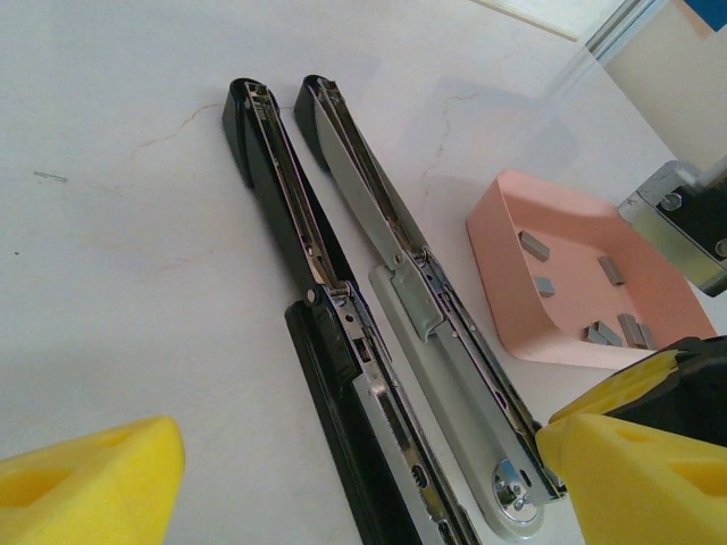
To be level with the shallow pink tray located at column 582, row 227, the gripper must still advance 27.9 centimetres.
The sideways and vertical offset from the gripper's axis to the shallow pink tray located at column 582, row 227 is 17.6 centimetres right and 5.4 centimetres down.
